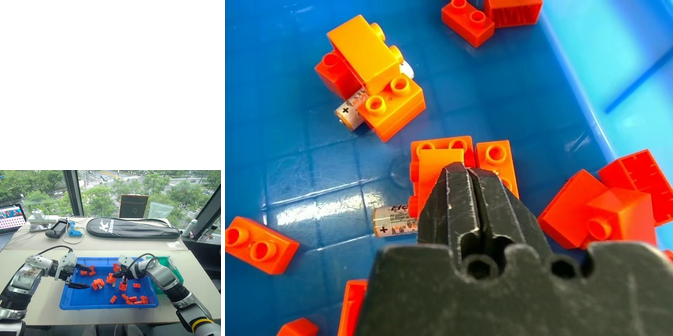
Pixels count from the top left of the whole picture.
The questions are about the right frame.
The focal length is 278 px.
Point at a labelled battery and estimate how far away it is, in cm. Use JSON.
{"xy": [395, 218], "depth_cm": 12.2}
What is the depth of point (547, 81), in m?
0.157
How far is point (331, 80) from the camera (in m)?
0.141
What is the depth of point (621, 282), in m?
0.047
